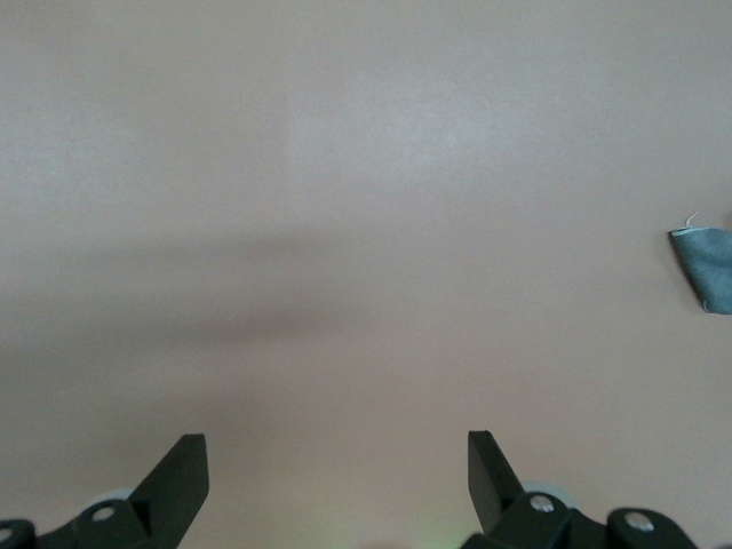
What depth does the camera see the spot at pixel column 678, row 55 at? No need to be exact. Say it as you would aloud. Fifty-four centimetres.
What's the spatial distance between the spot at pixel column 474, row 357 and the spot at pixel column 356, row 168? No need to be exact. Say it as you would aloud. Thirty centimetres.
What is the true 3D distance from the spot at pixel column 678, row 55 to the spot at pixel column 2, row 245? No need to be exact. Say it as you would aloud. Eighty-eight centimetres.
Please report the distance between the lens and the spot at pixel column 2, row 245. No need to be exact. Say it as you would aloud. Fifty-six centimetres.
distance camera the spot at pixel column 146, row 26
No need to be exact. Say it as you would aloud. Fifty-two centimetres.
